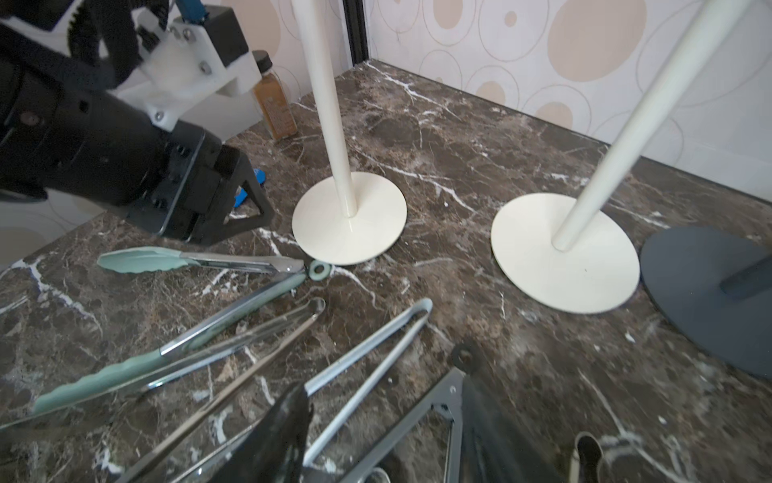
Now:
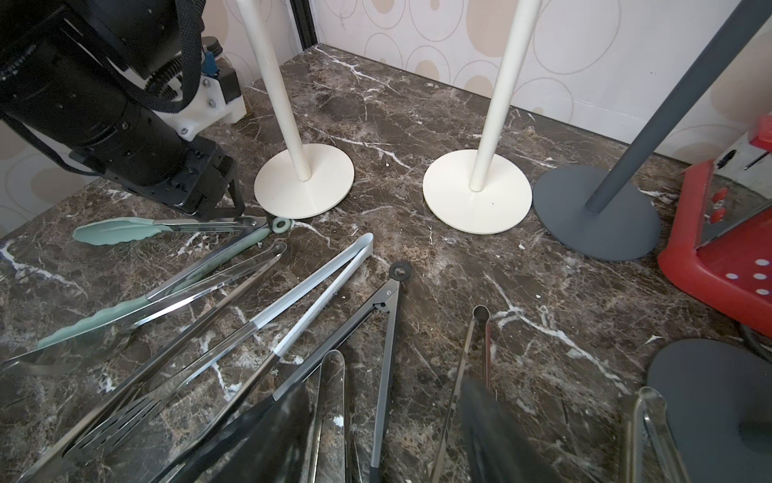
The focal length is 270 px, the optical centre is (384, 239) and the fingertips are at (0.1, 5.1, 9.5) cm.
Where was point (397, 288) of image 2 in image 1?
[461, 381]
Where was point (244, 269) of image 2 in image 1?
[274, 326]
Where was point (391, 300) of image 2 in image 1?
[456, 402]
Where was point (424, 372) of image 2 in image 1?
out of view
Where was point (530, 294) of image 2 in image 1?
[649, 415]
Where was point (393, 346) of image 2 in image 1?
[459, 472]
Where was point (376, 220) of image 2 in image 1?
[433, 276]
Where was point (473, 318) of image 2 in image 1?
[577, 455]
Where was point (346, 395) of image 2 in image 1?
out of view
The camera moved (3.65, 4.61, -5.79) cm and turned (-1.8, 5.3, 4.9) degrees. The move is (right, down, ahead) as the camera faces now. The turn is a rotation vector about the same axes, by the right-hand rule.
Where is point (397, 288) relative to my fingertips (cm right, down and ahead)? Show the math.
Same point in image 1: (461, 381)
Lens distortion: small
Corrected for the turn = (461, 381) rotated by (1.8, -5.3, -4.9) degrees = (445, 361)
Disparity in y = 361 − 288 = 73 px
Pixels from centre = 361 − 239 = 122 px
Depth = (focal length × move down − pixels from centre × move ahead) / disparity = (270 × 4.61 − 122 × (-5.79)) / 73 = (1244.7 − (-706.38)) / 73 = 1951.08 / 73 = 26.7 cm
Right of the camera ≈ 1.3 cm
Down from the camera ≈ 4.5 cm
Offset = (right, down, depth) − fingertips = (1.3, 4.5, 26.7) − (0.1, 5.1, 9.5) = (1.2, -0.6, 17.2) cm
If I closed now, would that point be between the fingertips? no
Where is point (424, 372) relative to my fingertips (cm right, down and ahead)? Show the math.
Same point in image 1: out of view, so can't triangulate
Depth ≈ 24.7 cm
Right of the camera ≈ 3.7 cm
Down from the camera ≈ 11.4 cm
Offset = (right, down, depth) − fingertips = (3.7, 11.4, 24.7) − (0.1, 5.1, 9.5) = (3.6, 6.3, 15.2) cm
If I closed now, would that point be between the fingertips? no
